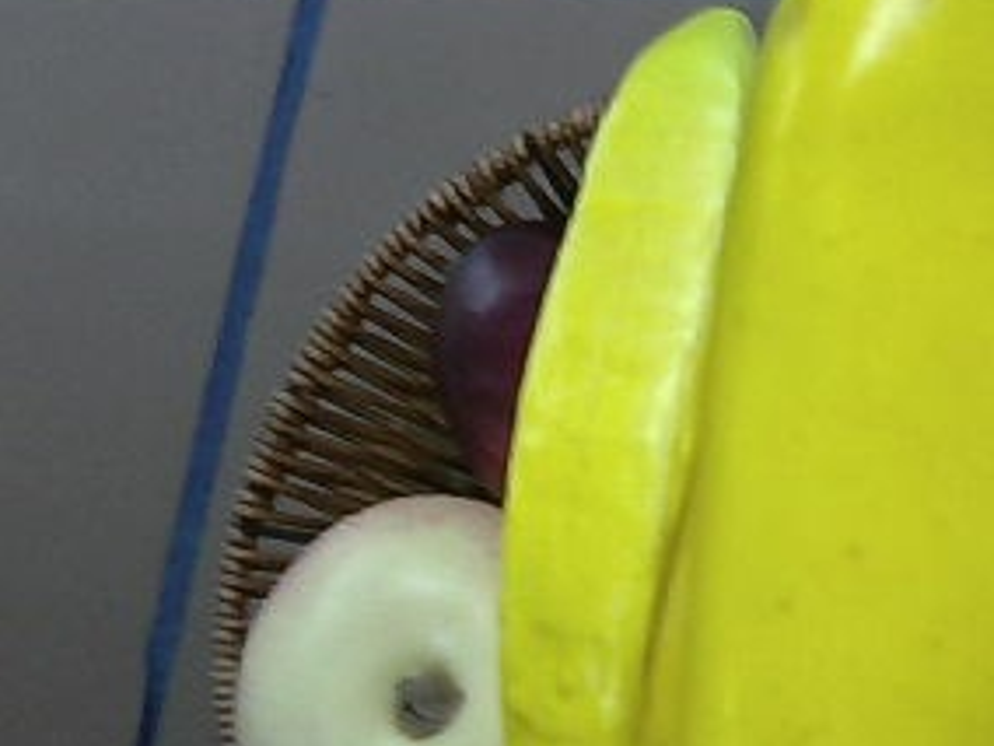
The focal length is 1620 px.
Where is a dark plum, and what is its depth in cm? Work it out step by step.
Position in the image: (495, 288)
Edges: (461, 441), (511, 226)
Apparent size = sqrt((511 - 461)^2 + (441 - 226)^2) = 221 px
True size: about 4.8 cm
Distance = focal length * true size / apparent size = 1620 * 4.8 / 221 = 35.2 cm
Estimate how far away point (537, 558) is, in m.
0.281
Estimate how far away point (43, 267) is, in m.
0.465
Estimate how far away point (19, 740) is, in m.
0.436
